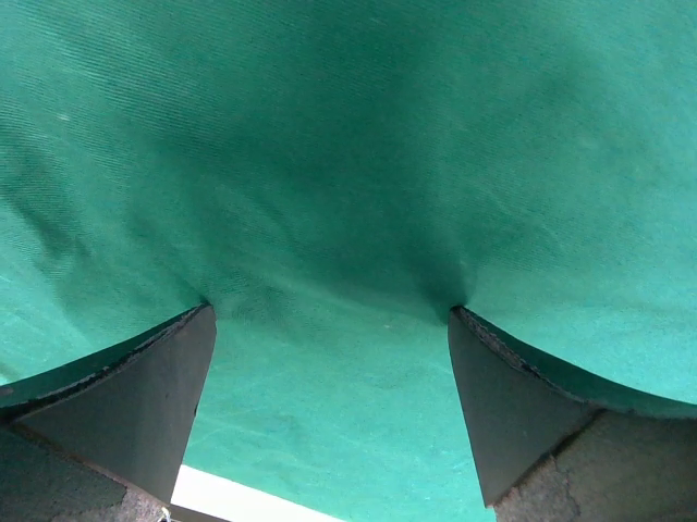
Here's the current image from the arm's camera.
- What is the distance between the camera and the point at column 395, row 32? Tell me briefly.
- Estimated at 8.8 centimeters.
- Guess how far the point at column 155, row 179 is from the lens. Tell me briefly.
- Depth: 11.6 centimeters.
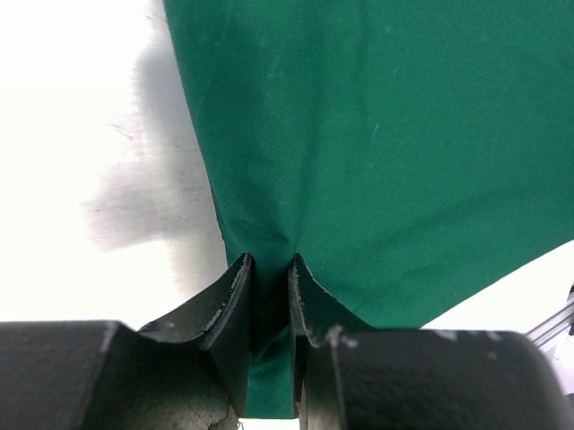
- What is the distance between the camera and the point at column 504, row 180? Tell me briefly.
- Estimated at 25.6 centimeters.
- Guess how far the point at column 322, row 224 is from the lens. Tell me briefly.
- Depth: 18.0 centimeters.
